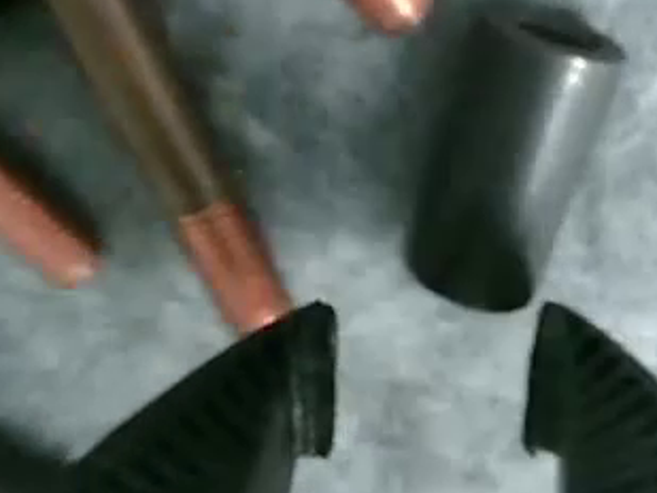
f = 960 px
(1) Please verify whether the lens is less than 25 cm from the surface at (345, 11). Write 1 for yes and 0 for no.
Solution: 1
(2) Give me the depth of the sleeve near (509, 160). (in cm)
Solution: Close to 10.5 cm.
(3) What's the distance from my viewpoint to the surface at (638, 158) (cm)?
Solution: Maybe 11.6 cm.
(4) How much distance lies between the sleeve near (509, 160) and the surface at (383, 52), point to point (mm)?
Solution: The distance is about 21 mm.
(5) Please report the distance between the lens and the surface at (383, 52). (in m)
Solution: Depth: 0.112 m.
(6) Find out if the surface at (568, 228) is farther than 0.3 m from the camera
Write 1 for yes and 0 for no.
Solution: 0
